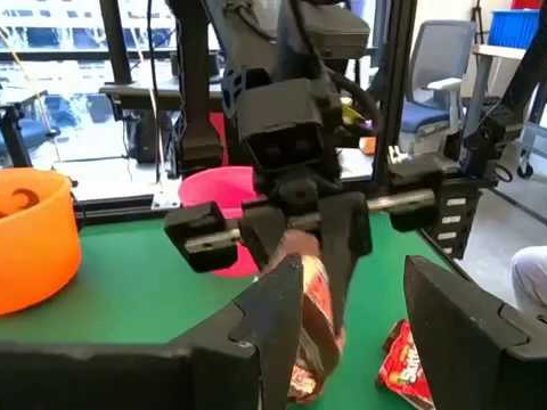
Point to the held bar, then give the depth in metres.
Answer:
(315, 313), 0.172 metres

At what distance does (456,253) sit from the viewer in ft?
2.672

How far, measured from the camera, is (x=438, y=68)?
2.570 metres

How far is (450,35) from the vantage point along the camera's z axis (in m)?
2.483

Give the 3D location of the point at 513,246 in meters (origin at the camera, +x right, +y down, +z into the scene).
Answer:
(1.354, 0.235, 1.950)

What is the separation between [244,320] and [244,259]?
1.487 ft

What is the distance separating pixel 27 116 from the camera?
7.340 feet

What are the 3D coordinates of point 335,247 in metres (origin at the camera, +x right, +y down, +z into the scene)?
(0.037, 0.025, 0.213)

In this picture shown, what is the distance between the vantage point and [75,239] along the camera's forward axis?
526 mm

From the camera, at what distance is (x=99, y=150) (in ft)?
10.815

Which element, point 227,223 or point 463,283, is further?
point 227,223

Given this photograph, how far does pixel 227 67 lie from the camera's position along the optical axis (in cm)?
35.6

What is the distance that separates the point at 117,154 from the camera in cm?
329.4

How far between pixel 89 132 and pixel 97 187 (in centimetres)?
80.6

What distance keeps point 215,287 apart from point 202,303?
0.033 meters

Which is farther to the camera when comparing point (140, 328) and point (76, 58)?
point (76, 58)

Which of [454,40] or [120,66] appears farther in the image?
[454,40]

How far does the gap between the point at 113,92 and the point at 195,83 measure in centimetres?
59.6
